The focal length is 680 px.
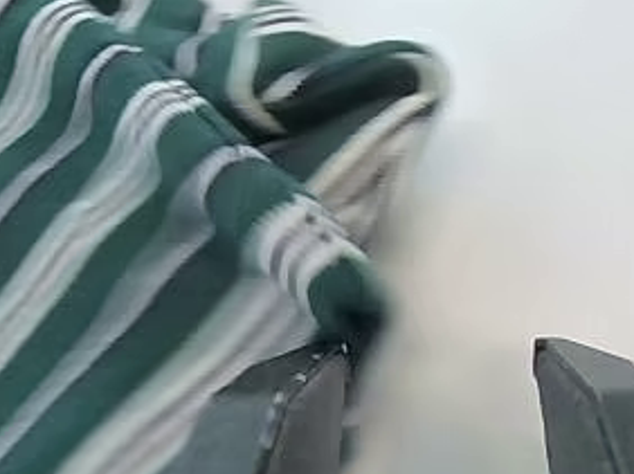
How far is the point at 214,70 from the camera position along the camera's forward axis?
149 mm

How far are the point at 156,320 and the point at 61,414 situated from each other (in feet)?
0.103

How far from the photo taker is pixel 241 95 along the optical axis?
141 millimetres

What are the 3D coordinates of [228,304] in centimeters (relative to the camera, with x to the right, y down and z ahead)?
(-1.6, 1.3, 12.9)

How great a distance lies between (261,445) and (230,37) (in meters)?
0.104

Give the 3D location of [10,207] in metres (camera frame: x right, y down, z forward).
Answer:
(-0.071, -0.006, 0.176)

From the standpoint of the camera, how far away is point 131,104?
0.152m

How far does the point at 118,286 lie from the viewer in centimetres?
14.8

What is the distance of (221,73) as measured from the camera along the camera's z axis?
0.146 metres

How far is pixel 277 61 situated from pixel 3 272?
83mm

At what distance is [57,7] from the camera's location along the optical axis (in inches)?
7.27

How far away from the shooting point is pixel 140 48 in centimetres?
16.5

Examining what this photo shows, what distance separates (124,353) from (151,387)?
0.43 inches

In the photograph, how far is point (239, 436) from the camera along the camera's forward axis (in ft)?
0.218

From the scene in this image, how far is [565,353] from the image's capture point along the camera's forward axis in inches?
3.31

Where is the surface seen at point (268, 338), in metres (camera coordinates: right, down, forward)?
(-0.008, 0.018, 0.121)
